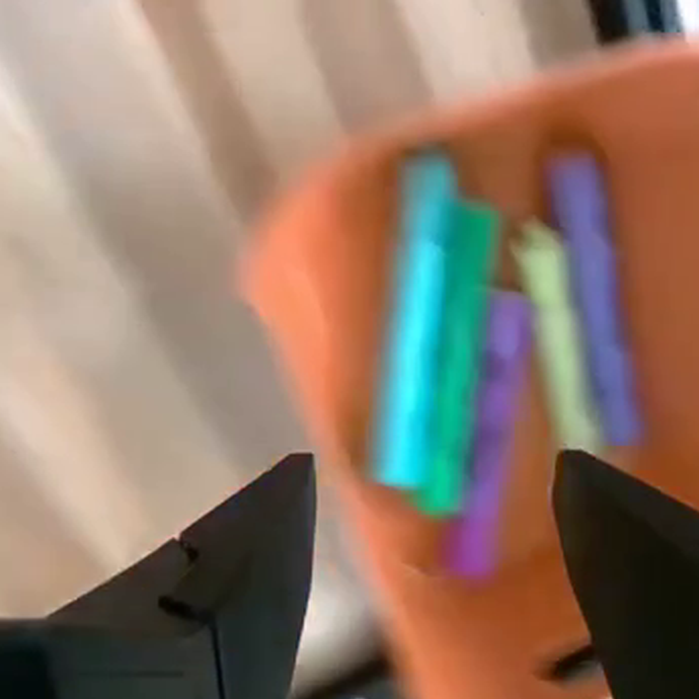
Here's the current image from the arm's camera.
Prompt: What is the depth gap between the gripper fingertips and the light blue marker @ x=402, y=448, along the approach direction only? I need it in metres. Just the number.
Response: 0.116

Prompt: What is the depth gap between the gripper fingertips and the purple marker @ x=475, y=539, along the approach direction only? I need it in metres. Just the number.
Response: 0.132

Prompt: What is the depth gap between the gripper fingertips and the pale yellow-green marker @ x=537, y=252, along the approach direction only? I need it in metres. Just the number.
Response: 0.135

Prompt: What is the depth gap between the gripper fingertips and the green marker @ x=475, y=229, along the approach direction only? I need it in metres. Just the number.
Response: 0.131

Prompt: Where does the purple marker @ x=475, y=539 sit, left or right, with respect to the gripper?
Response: right

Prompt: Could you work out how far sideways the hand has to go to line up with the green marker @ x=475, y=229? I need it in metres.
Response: right by 0.021

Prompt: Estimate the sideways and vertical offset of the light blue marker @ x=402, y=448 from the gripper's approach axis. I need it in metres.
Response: left by 0.003, down by 0.056

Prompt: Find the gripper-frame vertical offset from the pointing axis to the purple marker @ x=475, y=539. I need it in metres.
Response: down by 0.107

